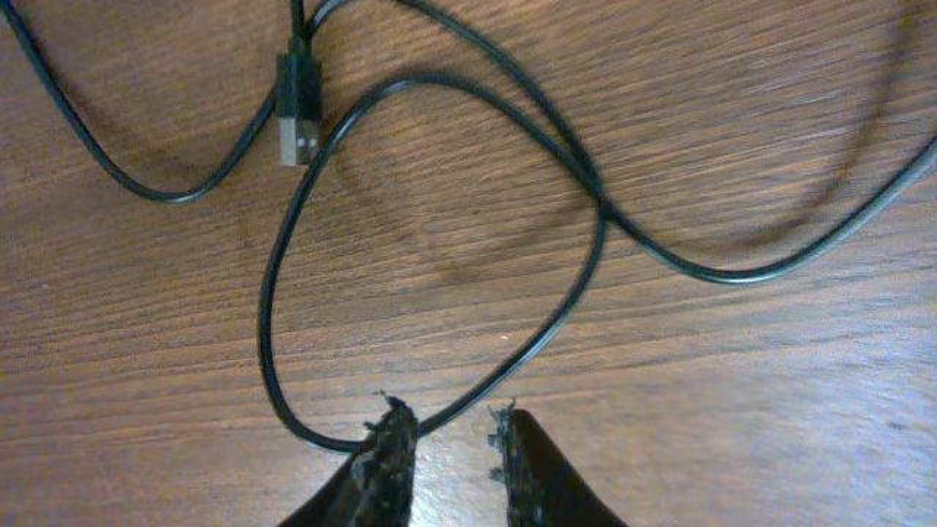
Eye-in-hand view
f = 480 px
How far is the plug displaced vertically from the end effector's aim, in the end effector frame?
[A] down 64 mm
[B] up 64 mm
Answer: [B] up 64 mm
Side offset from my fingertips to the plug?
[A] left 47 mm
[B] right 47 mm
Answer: [A] left 47 mm
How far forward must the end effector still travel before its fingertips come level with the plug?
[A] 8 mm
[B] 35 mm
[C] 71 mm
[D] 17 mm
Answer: [C] 71 mm
